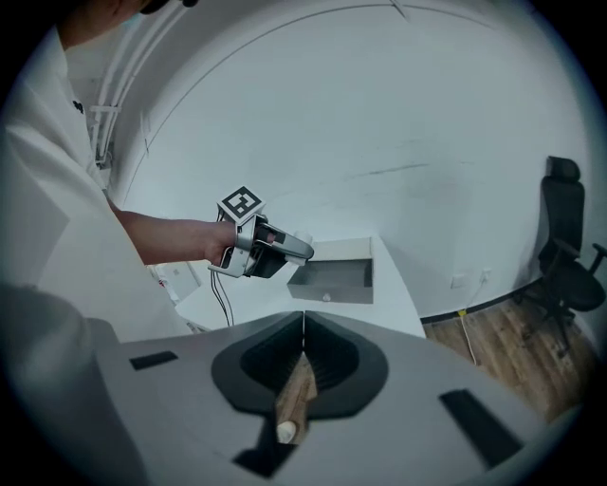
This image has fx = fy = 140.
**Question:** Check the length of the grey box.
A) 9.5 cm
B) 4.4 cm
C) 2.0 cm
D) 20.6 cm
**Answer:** D

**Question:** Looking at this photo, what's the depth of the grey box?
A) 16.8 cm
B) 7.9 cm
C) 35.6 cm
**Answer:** C

